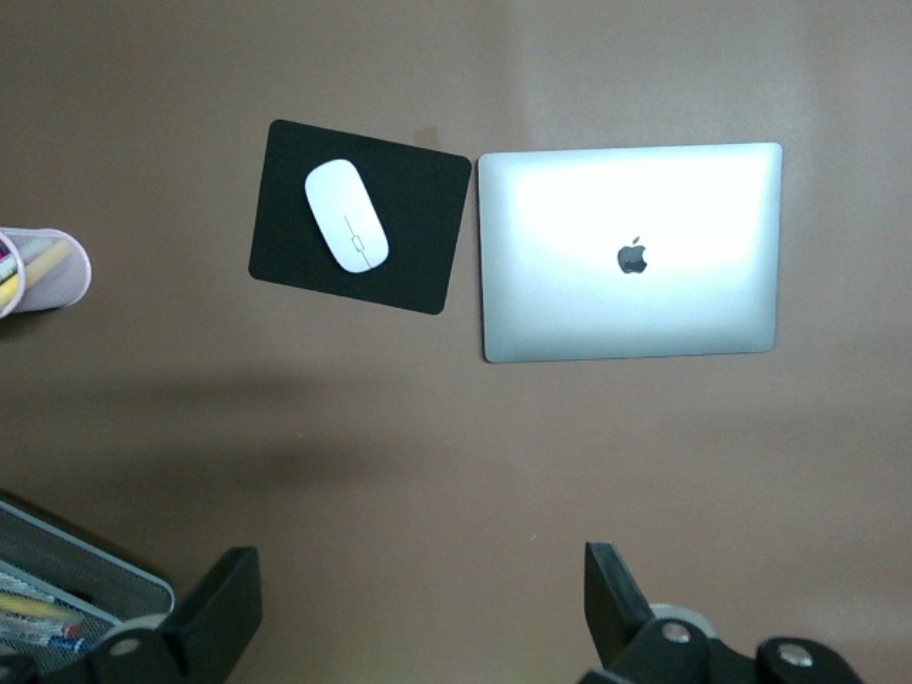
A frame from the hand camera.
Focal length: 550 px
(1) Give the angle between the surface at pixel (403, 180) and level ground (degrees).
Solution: approx. 0 deg
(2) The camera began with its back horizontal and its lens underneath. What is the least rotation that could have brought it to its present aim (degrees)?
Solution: approx. 8 deg
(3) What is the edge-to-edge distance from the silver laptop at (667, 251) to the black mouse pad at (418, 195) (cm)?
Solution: approx. 0.9 cm
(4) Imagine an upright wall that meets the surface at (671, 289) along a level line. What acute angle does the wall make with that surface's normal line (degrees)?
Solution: approx. 1 deg
